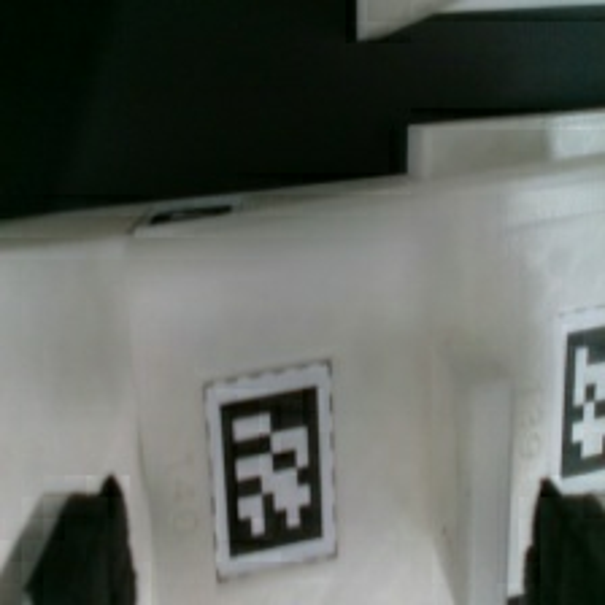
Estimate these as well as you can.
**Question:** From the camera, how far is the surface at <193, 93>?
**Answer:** 11.4cm

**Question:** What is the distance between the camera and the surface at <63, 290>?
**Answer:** 9.1cm

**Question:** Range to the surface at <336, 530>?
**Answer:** 10.1cm

